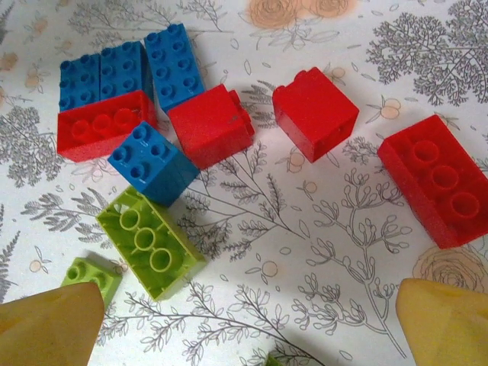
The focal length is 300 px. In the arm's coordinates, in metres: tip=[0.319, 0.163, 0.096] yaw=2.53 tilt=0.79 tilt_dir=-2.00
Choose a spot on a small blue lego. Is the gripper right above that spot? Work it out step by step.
Small blue lego: at (178, 81)
Going straight down, the gripper lands at: (275, 291)
Error right in the image ≈ -0.056 m
Error up in the image ≈ 0.134 m
Image right, in the arm's axes = (cos(yaw), sin(yaw)) = (cos(2.53), sin(2.53)) = (-0.819, 0.574)
Image up, in the arm's axes = (-sin(yaw), cos(yaw)) = (-0.574, -0.819)
Move = error right × image right + error up × image up = -0.056 × (-0.819, 0.574) + 0.134 × (-0.574, -0.819) = (-0.031, -0.142) m
Target = tip + move = (0.319, 0.163) + (-0.031, -0.142) = (0.288, 0.021) m
Distance to move = √((-0.031)² + (-0.142)²) = 0.145 m
Lined up (within 0.02 m)? 0.145 ≥ 0.02, so no
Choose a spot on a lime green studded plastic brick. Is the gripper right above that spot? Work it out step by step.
Lime green studded plastic brick: at (156, 249)
Going straight down, the gripper lands at: (275, 291)
Error right in the image ≈ -0.063 m
Error up in the image ≈ 0.024 m
Image right, in the arm's axes = (cos(yaw), sin(yaw)) = (cos(2.53), sin(2.53)) = (-0.819, 0.574)
Image up, in the arm's axes = (-sin(yaw), cos(yaw)) = (-0.574, -0.819)
Move = error right × image right + error up × image up = -0.063 × (-0.819, 0.574) + 0.024 × (-0.574, -0.819) = (0.038, -0.056) m
Target = tip + move = (0.319, 0.163) + (0.038, -0.056) = (0.357, 0.107) m
Distance to move = √(0.038² + (-0.056)²) = 0.068 m
Lined up (within 0.02 m)? 0.068 ≥ 0.02, so no
